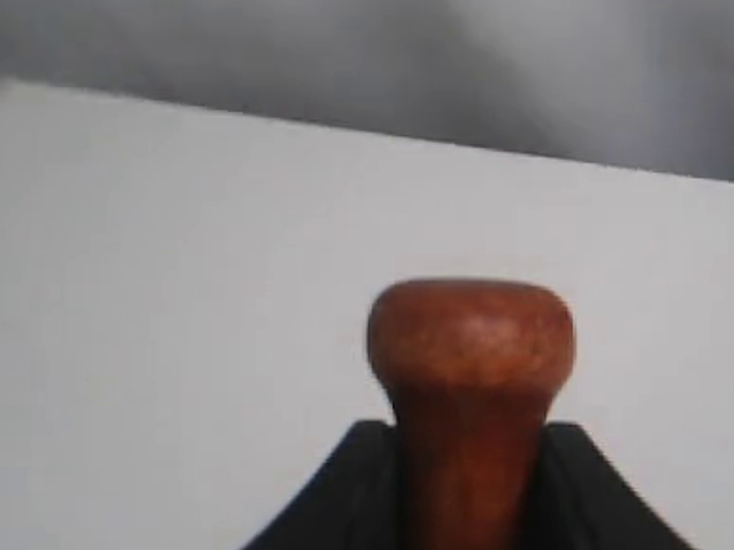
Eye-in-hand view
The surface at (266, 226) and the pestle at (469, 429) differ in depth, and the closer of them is the pestle at (469, 429).
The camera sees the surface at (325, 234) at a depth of 55 cm.
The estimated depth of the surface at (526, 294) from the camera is 11 cm.
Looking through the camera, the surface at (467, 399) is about 10 cm away.
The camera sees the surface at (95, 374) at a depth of 56 cm.
